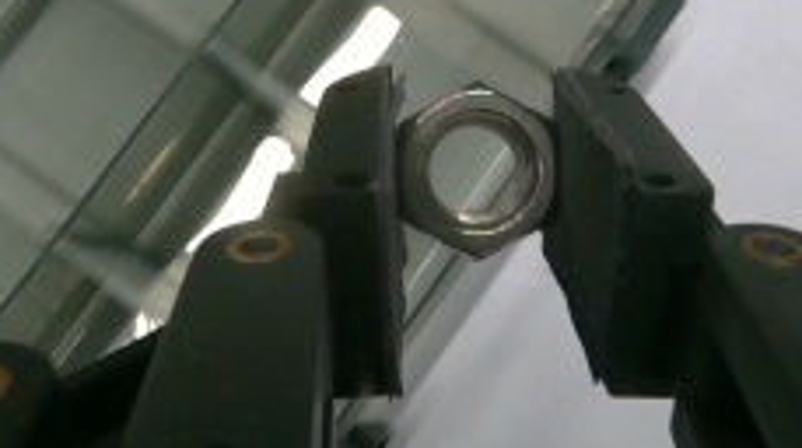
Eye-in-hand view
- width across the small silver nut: 2.1 cm
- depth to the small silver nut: 9.8 cm
